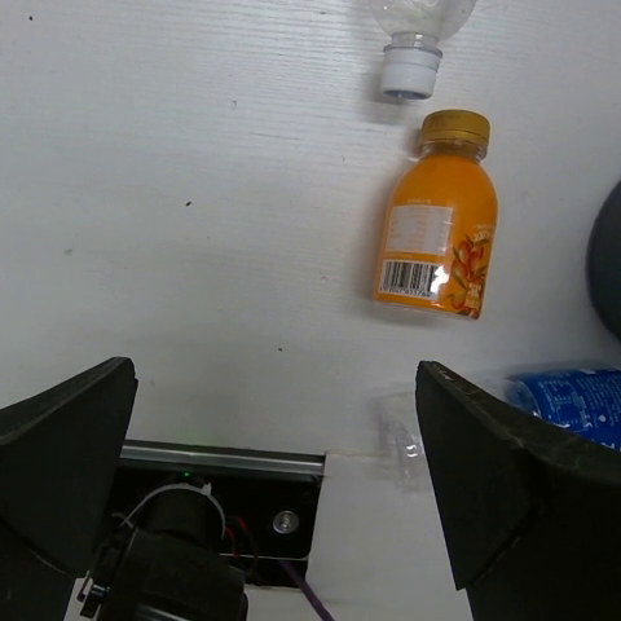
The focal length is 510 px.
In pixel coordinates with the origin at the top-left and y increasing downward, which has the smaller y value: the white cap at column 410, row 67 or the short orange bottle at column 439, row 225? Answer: the white cap
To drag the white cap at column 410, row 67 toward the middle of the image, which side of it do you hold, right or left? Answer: left
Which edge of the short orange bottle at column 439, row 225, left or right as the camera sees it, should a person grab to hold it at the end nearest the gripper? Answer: left
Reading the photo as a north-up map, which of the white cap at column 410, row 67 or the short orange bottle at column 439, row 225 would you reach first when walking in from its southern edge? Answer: the short orange bottle
